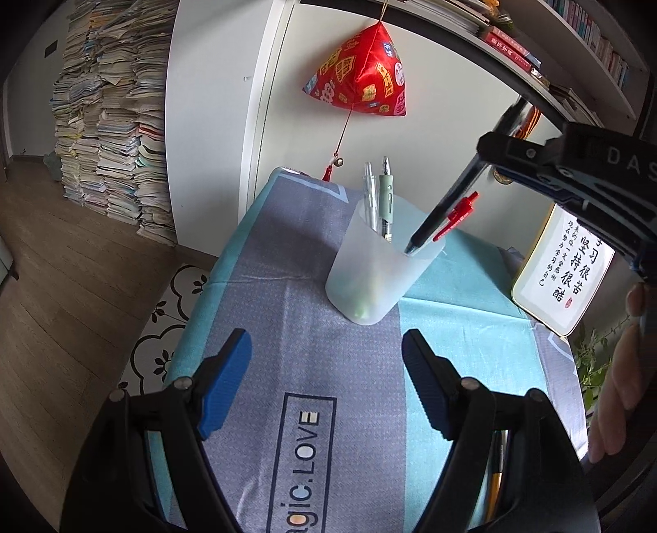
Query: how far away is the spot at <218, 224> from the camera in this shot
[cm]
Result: 67.3cm or so.
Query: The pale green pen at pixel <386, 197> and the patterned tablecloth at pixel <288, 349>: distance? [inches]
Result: That's roughly 5.6in.
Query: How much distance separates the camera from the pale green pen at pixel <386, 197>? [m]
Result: It's 0.186m away.
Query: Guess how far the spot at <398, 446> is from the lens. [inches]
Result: Maybe 6.2in.
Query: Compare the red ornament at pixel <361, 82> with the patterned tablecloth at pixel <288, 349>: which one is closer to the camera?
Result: The patterned tablecloth sits closer.
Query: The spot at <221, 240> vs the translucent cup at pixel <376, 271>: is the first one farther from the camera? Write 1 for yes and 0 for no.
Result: 1
